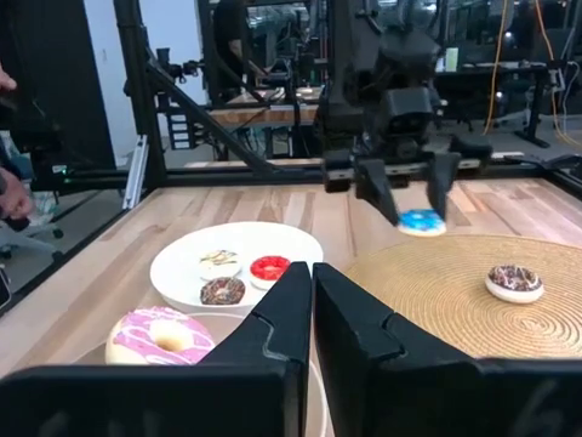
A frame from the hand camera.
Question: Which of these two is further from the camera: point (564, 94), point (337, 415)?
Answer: point (564, 94)

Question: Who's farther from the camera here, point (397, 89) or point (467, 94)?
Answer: point (467, 94)

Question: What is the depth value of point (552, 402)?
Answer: 1.4 inches

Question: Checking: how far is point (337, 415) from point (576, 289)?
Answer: 16.5 inches

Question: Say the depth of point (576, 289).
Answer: 15.6 inches

